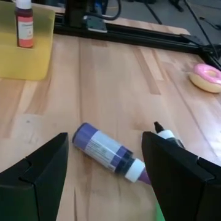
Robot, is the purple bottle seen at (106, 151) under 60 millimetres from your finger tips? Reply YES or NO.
NO
